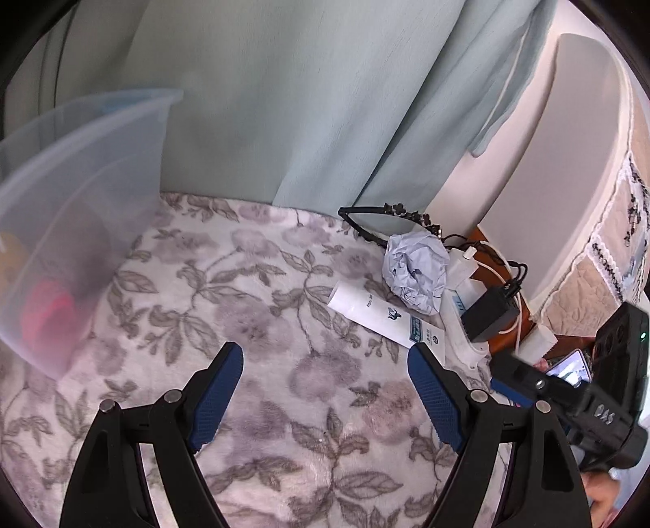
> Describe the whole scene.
A black two-jawed gripper with blue pads is open above a pale surface with a grey floral pattern. A clear plastic container stands on the left, while a white tube, a crumpled ball, a black headband-like item and a cluster of cables and adapters lie on the right. A pale blue-green curtain hangs behind them.
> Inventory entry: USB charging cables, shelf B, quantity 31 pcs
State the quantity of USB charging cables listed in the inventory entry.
31 pcs
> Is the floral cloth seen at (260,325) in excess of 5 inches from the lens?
Yes
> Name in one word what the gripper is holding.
Nothing
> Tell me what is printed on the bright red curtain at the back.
The curtain is pale blue-green and looks plain.
